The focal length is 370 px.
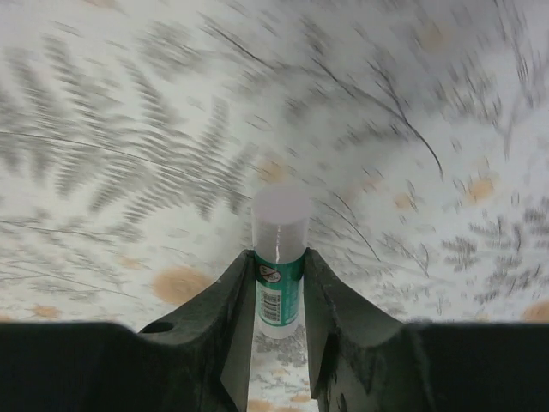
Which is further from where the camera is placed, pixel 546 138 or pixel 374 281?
pixel 374 281

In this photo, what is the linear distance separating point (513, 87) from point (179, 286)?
0.759 ft

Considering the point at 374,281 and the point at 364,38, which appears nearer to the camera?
the point at 364,38

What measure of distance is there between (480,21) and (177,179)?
15.9 cm

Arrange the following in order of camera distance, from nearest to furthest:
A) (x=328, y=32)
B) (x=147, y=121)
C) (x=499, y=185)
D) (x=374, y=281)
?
1. (x=328, y=32)
2. (x=147, y=121)
3. (x=499, y=185)
4. (x=374, y=281)

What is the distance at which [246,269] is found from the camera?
0.119 m

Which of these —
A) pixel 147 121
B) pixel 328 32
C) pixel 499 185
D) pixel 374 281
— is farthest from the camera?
pixel 374 281

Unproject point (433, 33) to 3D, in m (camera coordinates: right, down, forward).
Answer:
(0.066, -0.071, 0.151)

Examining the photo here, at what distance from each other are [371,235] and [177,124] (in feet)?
0.429

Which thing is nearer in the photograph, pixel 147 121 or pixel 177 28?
pixel 177 28

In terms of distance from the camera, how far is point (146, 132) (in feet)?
0.606

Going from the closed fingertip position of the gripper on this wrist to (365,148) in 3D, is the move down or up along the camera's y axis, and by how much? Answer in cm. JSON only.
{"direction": "up", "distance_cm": 4.9}

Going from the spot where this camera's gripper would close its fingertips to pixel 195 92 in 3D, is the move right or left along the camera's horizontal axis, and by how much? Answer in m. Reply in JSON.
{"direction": "left", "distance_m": 0.038}

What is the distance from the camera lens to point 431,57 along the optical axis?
0.517ft

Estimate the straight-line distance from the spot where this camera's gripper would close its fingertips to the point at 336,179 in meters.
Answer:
0.070

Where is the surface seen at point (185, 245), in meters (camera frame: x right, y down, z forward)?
(-0.057, 0.026, 0.238)

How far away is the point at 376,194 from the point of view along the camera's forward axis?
0.682 feet

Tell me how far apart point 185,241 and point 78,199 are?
0.066 m

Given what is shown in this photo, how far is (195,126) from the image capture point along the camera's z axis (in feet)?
0.597

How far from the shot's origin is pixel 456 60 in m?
0.158

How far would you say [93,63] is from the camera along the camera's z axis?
162mm

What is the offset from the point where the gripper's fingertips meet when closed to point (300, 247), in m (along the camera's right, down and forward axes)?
(0.008, -0.005, -0.012)

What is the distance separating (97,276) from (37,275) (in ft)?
0.141

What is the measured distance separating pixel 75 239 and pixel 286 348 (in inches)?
7.54

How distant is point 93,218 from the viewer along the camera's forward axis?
22.4 centimetres

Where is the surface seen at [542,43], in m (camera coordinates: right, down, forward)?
(0.112, -0.068, 0.153)

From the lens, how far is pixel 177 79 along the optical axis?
0.167 metres
